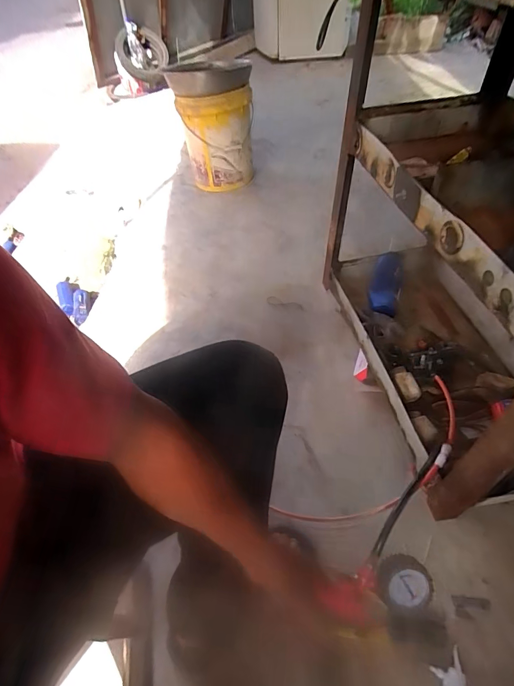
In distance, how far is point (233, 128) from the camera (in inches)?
64.01

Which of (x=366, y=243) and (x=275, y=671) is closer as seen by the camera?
(x=275, y=671)

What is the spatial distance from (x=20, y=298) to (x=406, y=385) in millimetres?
763

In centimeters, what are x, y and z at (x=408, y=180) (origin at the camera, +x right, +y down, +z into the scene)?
(23.9, -25.7, 63.4)

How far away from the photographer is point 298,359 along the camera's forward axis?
104.5 centimetres

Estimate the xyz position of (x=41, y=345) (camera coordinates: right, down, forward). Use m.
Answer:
(-0.141, 0.002, 0.247)

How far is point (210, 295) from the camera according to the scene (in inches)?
48.75

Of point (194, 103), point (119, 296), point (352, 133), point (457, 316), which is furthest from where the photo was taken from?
point (119, 296)

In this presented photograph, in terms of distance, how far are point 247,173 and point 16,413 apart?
1718 millimetres

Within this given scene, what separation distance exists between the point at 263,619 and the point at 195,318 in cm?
80.9

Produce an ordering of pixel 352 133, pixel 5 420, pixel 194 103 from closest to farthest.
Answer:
1. pixel 5 420
2. pixel 352 133
3. pixel 194 103

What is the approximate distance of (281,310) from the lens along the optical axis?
1176 mm

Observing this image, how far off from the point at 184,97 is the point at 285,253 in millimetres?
791

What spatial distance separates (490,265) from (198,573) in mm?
606

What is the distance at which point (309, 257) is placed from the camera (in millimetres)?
1389

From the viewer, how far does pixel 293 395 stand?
0.97m

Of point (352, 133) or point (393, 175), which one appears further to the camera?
point (352, 133)

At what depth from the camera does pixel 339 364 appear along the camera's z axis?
102.2cm

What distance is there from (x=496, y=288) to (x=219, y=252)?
1.11 metres

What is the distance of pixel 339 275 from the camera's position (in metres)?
1.12

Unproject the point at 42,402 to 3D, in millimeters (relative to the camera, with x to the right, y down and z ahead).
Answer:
(-148, 41, 260)

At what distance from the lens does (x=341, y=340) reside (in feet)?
3.48
